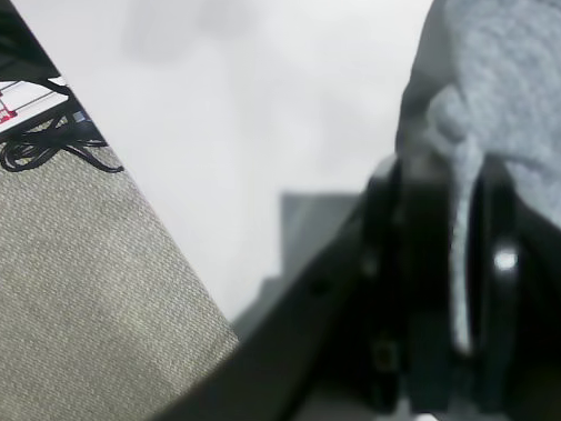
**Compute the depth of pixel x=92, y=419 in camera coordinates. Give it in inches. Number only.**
45.4

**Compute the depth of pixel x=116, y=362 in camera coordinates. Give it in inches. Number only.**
43.9

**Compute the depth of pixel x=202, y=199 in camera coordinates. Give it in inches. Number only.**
10.1

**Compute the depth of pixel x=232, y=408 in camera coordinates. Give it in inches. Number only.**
2.6

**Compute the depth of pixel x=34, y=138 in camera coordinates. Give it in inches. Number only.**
40.5

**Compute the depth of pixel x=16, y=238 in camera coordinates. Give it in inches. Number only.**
42.5

